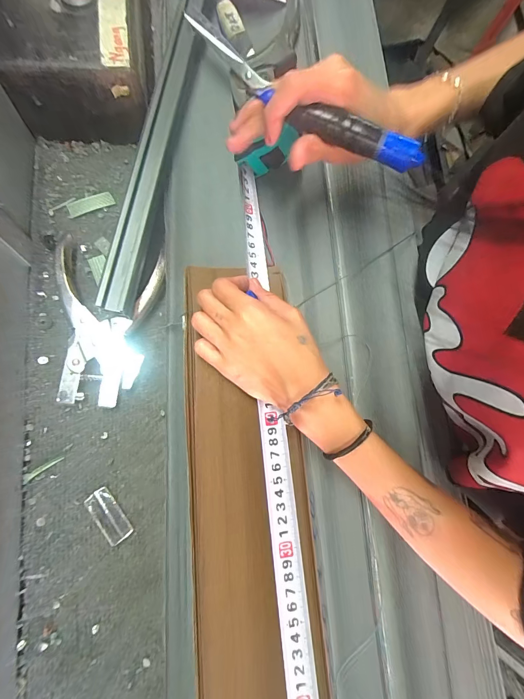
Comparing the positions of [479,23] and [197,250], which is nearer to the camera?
[197,250]

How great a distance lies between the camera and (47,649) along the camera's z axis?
0.819ft

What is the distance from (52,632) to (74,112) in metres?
0.45

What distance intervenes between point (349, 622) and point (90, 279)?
36.3 centimetres

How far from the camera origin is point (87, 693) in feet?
0.82

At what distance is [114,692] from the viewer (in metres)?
0.25

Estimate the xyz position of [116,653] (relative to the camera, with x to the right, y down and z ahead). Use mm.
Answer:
(-114, 237, 257)

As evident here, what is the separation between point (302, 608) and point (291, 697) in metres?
0.05

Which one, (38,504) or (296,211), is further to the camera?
(296,211)

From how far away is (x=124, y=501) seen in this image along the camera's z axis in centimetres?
28.0

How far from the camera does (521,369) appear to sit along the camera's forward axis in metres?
0.18

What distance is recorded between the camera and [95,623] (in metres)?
0.26

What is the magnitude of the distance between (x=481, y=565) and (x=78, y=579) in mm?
295

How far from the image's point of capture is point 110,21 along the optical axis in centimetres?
29.2

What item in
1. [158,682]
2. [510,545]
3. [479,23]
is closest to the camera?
[510,545]

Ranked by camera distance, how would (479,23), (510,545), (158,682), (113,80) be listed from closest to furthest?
(510,545) → (158,682) → (113,80) → (479,23)

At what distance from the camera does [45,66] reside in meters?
0.27

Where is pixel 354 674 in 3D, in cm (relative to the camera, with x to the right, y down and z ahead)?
(6.7, 23.6, 23.8)

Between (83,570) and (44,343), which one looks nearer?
(83,570)

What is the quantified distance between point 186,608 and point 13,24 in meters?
0.48

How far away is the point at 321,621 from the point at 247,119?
386 mm

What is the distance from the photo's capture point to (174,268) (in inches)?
12.25

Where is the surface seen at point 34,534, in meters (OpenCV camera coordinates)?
(-0.184, 0.149, 0.265)
